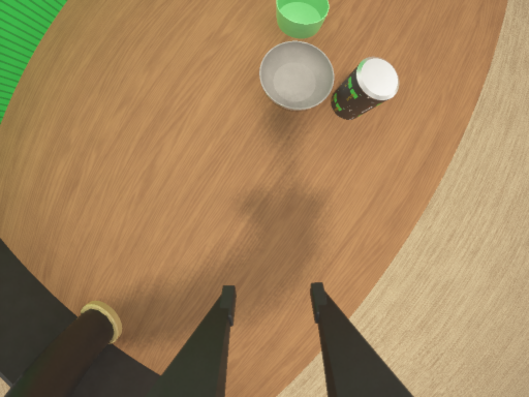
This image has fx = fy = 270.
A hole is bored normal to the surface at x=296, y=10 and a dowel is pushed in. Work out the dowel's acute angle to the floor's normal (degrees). 0 degrees
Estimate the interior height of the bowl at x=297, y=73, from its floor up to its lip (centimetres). 4 centimeters
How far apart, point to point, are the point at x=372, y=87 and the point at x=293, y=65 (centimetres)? 16 centimeters
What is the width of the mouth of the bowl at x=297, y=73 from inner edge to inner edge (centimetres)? 10 centimeters
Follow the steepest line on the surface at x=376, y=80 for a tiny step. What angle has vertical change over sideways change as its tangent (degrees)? 0 degrees
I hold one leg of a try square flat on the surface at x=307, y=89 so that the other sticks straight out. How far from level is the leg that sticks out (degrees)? 89 degrees
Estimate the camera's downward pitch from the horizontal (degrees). 84 degrees
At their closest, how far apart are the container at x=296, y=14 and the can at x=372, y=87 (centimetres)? 10 centimeters
